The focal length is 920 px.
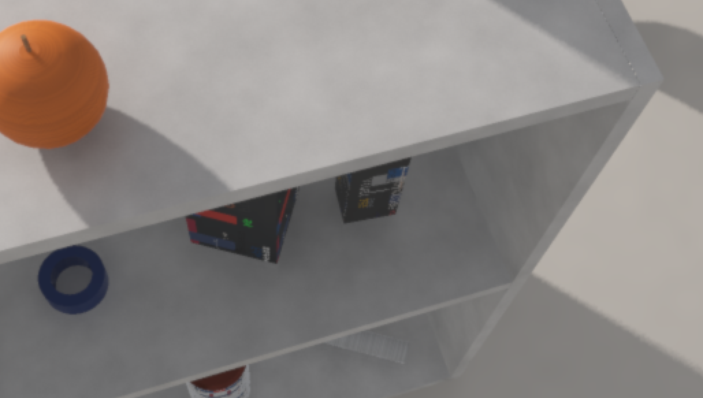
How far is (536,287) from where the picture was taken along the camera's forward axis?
1.096 meters

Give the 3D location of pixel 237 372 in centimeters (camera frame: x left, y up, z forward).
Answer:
(11.1, -16.9, 88.5)

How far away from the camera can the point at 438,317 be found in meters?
1.012

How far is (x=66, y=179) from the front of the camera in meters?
0.450

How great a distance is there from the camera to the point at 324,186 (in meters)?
0.789

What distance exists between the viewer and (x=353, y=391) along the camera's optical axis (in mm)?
1009

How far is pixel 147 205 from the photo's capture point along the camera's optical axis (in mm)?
447

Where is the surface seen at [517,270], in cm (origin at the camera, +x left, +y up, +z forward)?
(-13.4, -5.7, 74.3)

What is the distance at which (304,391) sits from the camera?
1005mm

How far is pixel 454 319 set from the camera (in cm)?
95.1

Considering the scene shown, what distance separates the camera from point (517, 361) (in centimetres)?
105.3

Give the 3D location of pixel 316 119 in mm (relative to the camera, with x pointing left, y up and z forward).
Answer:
(18, 41, 475)
